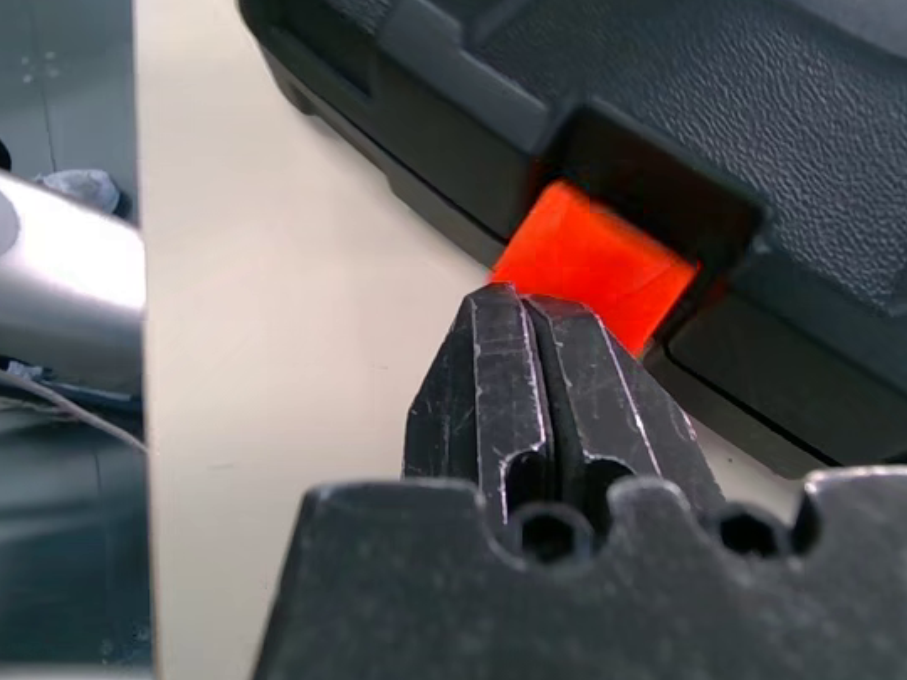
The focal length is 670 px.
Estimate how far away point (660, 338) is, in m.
0.125
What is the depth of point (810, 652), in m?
0.040
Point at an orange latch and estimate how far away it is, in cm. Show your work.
Position in the image: (598, 261)
Edges: (519, 226), (665, 316)
Span in pixels = sqrt((665 - 519)^2 + (316 - 226)^2) = 172 px
Actual span: about 3.0 cm
Depth = focal length * actual span / span in pixels = 670 * 3.0 / 172 = 11.7 cm
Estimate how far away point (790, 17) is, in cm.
12.1
